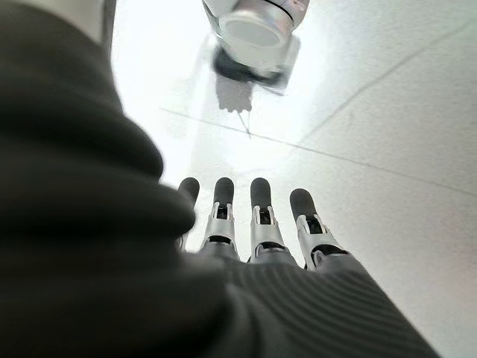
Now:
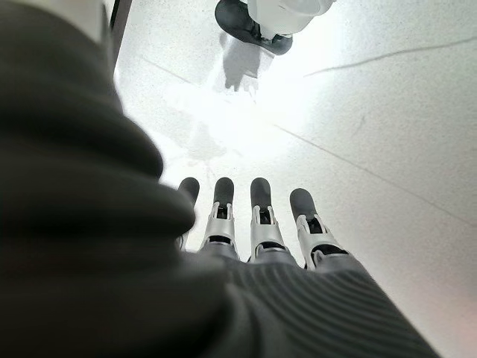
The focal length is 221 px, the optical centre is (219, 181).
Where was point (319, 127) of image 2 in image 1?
[310, 131]
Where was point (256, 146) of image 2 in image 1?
[253, 160]
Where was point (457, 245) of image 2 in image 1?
out of view
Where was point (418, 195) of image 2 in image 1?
[429, 179]
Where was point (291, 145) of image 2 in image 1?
[286, 154]
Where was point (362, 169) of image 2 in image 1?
[364, 164]
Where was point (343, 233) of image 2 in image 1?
[361, 234]
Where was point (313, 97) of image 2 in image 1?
[298, 104]
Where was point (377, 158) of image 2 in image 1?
[376, 150]
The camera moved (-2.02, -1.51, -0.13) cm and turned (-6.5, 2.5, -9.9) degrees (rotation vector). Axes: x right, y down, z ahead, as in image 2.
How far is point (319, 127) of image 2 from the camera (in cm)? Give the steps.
In image 1: (310, 131)
Lens distortion: small
With the camera's turn undone = (310, 131) rotated by (6.5, -2.5, 9.9) degrees = (311, 121)
Parallax in x = 311 − 319 = -8 px, too small to triangulate
Depth ≈ 56.0 cm
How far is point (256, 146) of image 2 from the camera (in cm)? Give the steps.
In image 1: (253, 160)
Lens distortion: small
With the camera's turn undone = (253, 160) rotated by (6.5, -2.5, 9.9) degrees = (249, 140)
Parallax in x = 249 − 256 = -7 px, too small to triangulate
Depth ≈ 59.6 cm
